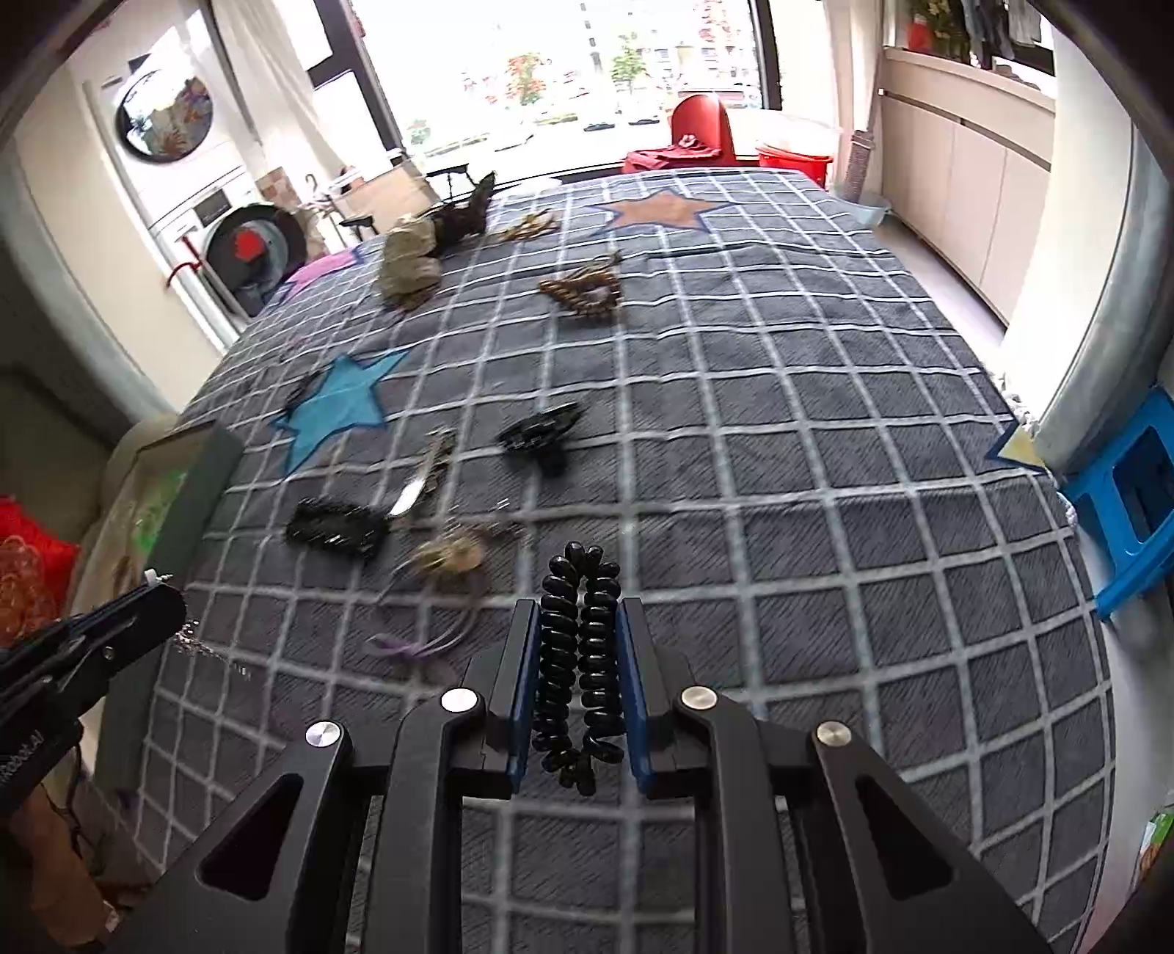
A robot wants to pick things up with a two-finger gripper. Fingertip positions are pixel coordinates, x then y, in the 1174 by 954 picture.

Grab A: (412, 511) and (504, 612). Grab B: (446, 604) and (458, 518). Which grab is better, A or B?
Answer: B

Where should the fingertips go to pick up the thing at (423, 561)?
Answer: [[447, 600], [457, 522]]

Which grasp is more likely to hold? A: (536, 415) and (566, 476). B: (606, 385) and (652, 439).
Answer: A

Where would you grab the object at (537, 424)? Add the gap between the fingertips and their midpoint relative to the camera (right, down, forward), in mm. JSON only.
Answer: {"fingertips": [[480, 452], [610, 422]], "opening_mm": 65, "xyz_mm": [-15, -31, 217]}

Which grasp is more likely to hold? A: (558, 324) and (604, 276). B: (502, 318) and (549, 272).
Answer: A

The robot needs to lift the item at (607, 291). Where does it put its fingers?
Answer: [[533, 321], [633, 282]]

